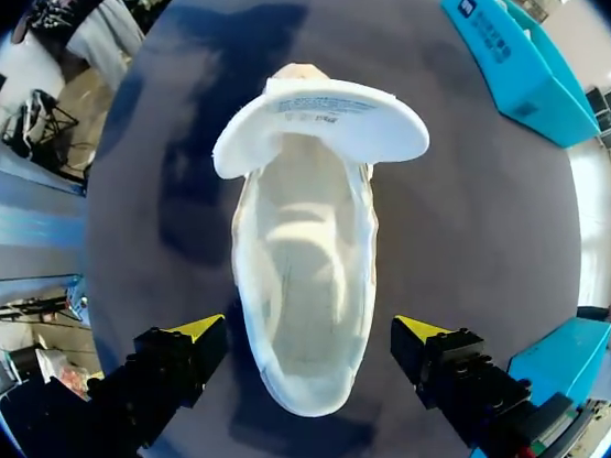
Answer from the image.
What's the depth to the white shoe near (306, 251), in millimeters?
It's about 217 mm away.
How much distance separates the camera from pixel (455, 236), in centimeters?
Somewhere near 22.9 cm.
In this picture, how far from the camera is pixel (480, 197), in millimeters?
I'd say 235 mm.
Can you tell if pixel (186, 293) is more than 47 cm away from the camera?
no
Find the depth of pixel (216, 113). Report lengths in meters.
Approximately 0.234 m.
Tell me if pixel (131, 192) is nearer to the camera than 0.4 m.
yes
